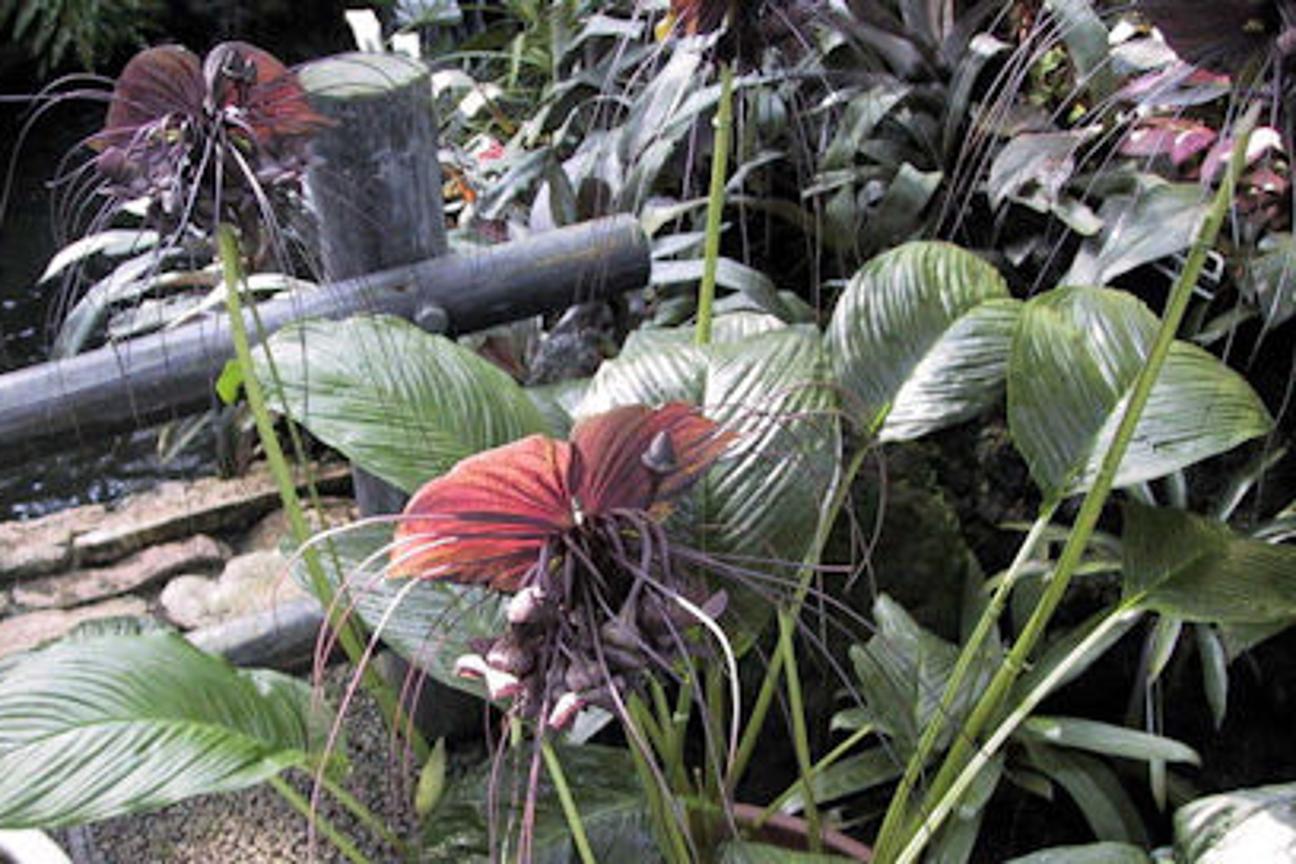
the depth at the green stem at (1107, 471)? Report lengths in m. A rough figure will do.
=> 1.37
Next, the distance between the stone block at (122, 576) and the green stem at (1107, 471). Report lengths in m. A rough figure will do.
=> 1.41
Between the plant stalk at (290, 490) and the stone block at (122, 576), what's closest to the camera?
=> plant stalk
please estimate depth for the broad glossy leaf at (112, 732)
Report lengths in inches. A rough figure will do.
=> 55
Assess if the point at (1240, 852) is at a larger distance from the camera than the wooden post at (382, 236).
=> no
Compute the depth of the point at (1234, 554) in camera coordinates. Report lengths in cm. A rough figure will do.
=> 156
